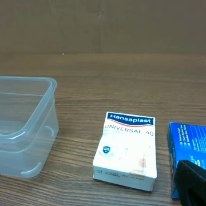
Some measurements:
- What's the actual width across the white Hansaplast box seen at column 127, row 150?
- roughly 3.0 inches
